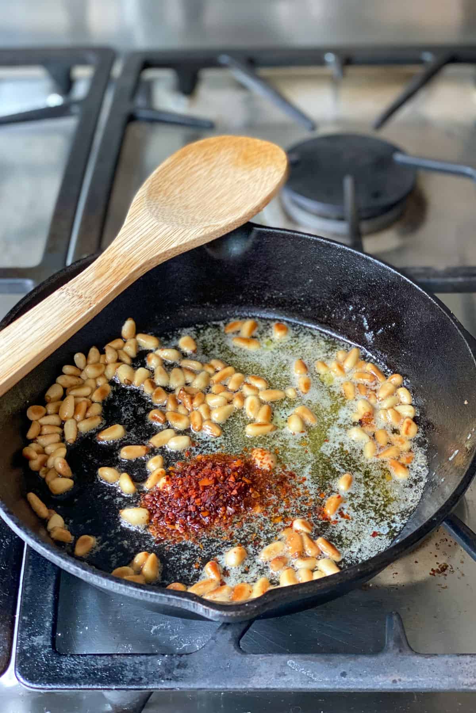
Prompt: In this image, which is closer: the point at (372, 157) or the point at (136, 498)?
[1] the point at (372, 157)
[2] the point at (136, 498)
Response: 2

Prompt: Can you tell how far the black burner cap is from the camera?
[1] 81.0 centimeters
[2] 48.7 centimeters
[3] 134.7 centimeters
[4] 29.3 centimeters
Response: 1

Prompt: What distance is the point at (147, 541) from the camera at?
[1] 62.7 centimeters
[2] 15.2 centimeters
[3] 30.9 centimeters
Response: 1

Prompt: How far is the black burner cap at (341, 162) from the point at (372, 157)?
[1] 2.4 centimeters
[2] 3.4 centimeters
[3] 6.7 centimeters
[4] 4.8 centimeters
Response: 1

